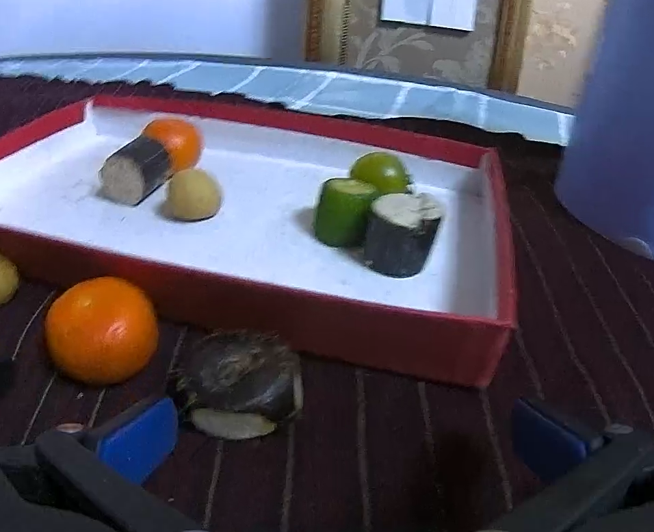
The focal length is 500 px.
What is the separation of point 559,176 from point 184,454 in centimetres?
33.1

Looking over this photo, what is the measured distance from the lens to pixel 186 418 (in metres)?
0.165

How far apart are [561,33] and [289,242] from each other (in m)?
0.942

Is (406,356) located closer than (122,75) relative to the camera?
Yes

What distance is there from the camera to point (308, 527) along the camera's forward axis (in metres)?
0.138

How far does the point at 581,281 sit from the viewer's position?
26.0cm

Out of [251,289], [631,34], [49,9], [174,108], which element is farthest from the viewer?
[49,9]

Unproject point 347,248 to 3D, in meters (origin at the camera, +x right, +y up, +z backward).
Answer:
(0.010, 0.009, -0.264)

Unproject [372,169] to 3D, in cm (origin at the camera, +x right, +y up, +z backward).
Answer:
(2.6, 5.5, -28.9)

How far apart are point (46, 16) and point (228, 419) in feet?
3.622

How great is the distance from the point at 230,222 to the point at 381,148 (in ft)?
0.400

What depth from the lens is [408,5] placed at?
0.831 meters

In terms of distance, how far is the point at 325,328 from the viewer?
7.33 inches

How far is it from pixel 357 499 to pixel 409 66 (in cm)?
88.6

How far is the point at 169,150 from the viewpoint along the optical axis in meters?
0.305

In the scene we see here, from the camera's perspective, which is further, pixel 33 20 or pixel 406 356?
pixel 33 20

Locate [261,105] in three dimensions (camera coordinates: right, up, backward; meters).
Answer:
(-0.062, 0.150, -0.461)

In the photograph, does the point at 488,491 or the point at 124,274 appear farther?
the point at 124,274

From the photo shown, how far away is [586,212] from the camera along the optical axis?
0.320 meters

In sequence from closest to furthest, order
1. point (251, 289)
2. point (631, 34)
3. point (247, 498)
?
point (247, 498) < point (251, 289) < point (631, 34)

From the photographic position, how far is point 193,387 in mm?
159

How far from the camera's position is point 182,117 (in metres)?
0.364

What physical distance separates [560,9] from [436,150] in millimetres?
818
